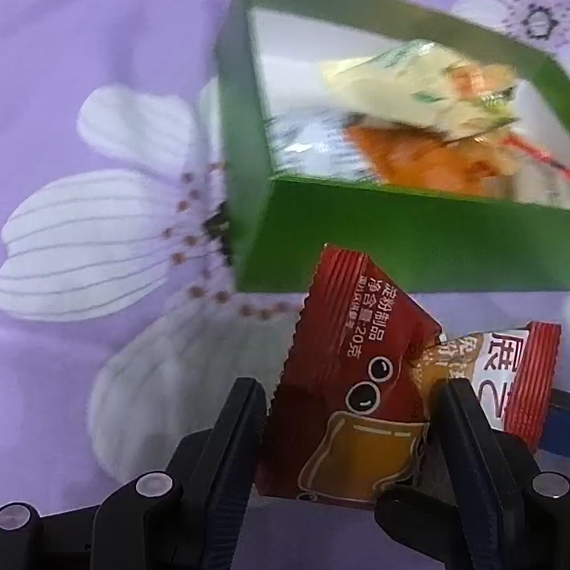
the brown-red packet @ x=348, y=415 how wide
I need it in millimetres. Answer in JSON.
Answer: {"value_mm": 32}
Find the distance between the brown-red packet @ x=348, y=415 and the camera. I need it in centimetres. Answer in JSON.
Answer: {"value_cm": 10.2}
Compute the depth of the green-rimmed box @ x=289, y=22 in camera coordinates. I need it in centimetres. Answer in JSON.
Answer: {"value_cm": 30.3}
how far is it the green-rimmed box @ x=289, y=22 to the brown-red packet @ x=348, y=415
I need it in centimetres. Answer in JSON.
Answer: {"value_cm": 28.2}
